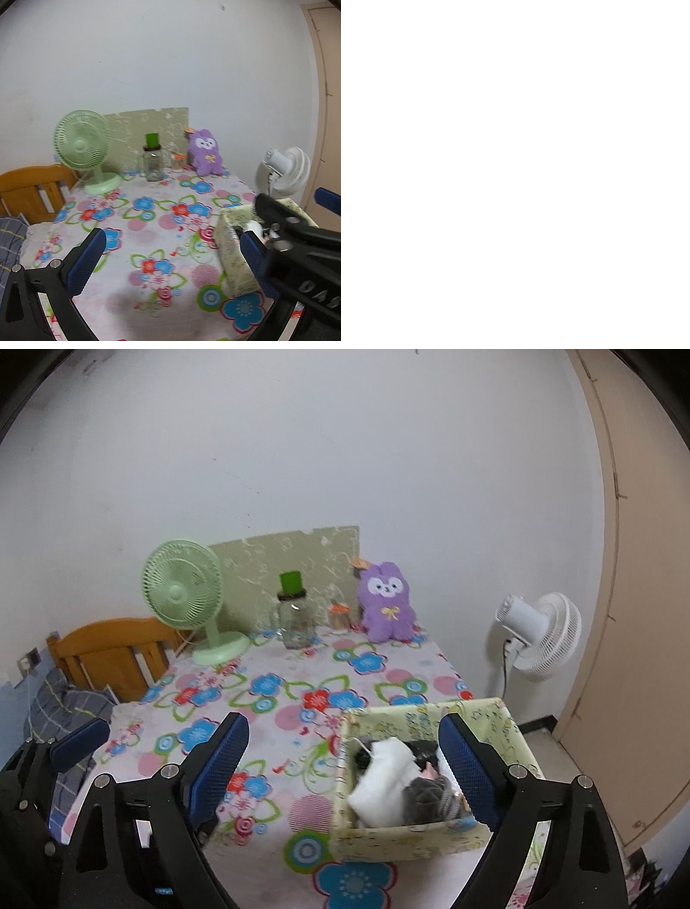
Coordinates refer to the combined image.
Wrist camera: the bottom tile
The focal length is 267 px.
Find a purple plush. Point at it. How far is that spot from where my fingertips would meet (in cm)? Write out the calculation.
Where the fingertips would meet: pixel (345, 717), depth: about 12.9 cm
Purple plush: pixel (386, 603), depth: about 64.0 cm
Forward = object depth - fingertip depth = 64.0 - 12.9 = 51.1 cm
Right of the fingertips: about 10.5 cm
Down from the fingertips: about -13.6 cm
Straight-line distance = sqrt(forward^2 + right^2 + down^2) = sqrt(51.1^2 + 10.5^2 + (-13.6)^2) = 53.9 cm
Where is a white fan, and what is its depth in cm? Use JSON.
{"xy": [539, 633], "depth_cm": 61.5}
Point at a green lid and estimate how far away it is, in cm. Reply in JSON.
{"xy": [291, 582], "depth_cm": 60.1}
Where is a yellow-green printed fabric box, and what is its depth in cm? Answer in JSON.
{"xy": [432, 836], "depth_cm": 16.1}
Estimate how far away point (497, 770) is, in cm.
7.0
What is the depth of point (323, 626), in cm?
78.0
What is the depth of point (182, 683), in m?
0.544
